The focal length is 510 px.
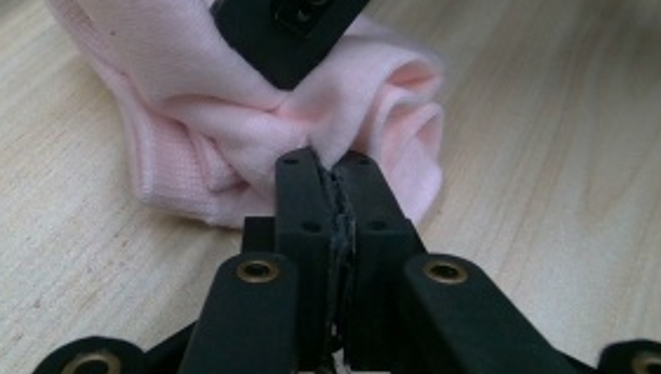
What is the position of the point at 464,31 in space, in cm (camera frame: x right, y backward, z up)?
(4.1, -16.0, 4.8)

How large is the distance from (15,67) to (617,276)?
0.155m

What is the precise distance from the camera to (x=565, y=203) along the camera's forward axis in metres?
0.134

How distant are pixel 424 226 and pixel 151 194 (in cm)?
6.0

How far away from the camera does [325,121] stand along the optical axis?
9.4 cm

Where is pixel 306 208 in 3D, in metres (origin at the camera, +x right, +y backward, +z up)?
(-0.004, -0.072, -0.003)

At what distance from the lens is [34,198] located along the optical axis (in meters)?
0.106

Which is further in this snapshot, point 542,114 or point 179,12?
point 542,114

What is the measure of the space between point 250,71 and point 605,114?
0.108 metres

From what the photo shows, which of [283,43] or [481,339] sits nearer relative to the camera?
[481,339]

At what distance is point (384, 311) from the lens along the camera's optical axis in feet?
0.231

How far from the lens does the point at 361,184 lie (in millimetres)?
81

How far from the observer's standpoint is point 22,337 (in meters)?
0.092

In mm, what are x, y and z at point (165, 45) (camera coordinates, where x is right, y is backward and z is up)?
(-30, -90, 26)

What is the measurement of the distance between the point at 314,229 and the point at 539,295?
7.3 centimetres

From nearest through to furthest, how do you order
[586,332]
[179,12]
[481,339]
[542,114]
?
[481,339] → [179,12] → [586,332] → [542,114]

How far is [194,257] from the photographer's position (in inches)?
4.22

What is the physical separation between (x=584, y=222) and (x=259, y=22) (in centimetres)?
9.3

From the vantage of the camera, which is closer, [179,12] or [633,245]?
[179,12]

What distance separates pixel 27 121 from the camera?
0.375ft

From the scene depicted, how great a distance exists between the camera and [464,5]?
16.6cm

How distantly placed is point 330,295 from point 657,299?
94mm

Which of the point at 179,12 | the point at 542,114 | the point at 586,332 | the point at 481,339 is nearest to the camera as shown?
the point at 481,339
